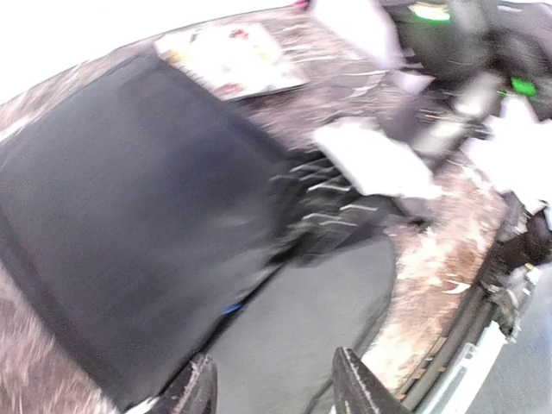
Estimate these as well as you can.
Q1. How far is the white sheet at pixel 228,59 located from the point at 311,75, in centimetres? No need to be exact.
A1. around 16cm

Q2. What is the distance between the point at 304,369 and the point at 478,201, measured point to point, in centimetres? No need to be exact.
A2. around 48cm

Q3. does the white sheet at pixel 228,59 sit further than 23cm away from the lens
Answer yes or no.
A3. yes

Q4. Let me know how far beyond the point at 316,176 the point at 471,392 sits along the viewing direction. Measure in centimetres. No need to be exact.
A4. around 18cm

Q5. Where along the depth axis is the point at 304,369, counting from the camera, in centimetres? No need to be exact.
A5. around 21cm

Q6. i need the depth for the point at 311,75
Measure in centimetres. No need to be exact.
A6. around 52cm

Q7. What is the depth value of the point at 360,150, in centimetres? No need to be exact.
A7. around 13cm

